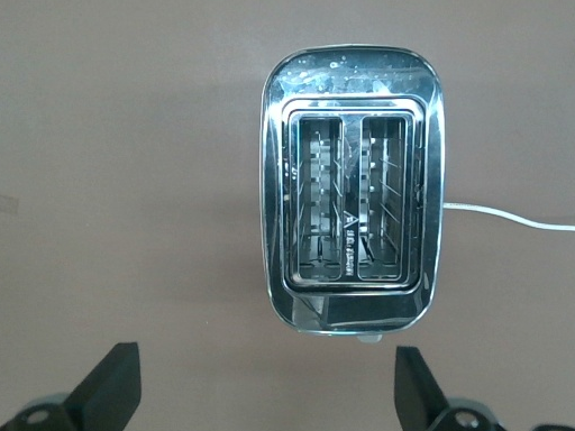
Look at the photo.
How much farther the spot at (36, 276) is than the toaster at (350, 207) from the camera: 22.5 cm.
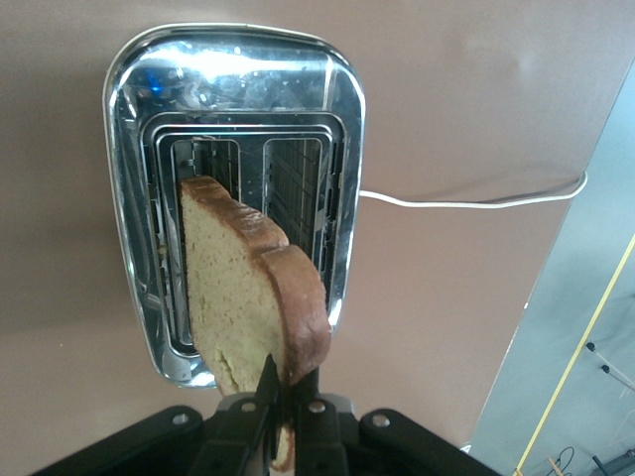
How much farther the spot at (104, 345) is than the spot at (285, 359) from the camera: 30.0 cm.
